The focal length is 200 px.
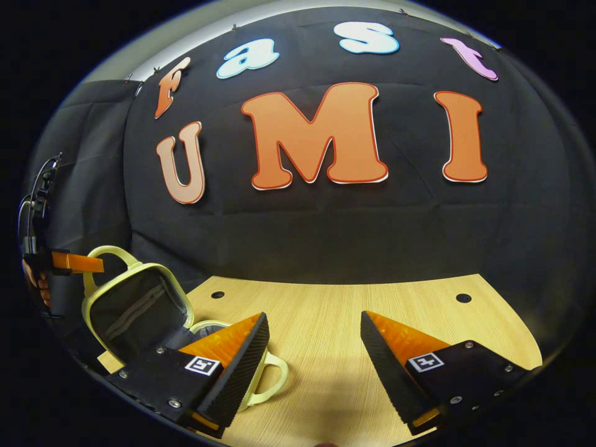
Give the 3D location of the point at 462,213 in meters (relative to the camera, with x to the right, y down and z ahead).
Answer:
(0.465, -0.036, 0.423)

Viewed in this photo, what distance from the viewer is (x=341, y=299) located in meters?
0.560

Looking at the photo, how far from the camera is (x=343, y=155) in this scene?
1.526 feet

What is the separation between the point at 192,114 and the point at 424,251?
922mm

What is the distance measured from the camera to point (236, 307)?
573mm

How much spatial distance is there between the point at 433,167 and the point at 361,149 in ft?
0.655

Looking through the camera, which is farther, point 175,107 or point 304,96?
point 175,107

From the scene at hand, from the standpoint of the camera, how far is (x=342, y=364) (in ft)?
1.032

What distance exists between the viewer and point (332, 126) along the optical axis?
1.456ft

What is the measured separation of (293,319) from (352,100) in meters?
0.686

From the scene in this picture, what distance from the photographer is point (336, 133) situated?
44.8cm

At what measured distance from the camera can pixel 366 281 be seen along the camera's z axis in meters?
0.596

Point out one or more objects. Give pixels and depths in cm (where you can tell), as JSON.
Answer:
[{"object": "small pale yellow-green suitcase", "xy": [137, 310]}, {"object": "light wooden table", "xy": [345, 310], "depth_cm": 50.6}]

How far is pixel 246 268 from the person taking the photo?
69.9 cm

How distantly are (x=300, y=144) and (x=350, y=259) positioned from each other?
1.319 feet

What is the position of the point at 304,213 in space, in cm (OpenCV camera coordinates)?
(1.8, -3.3, 55.8)

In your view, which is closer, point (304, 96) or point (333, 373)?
point (333, 373)

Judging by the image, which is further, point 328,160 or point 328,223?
point 328,223
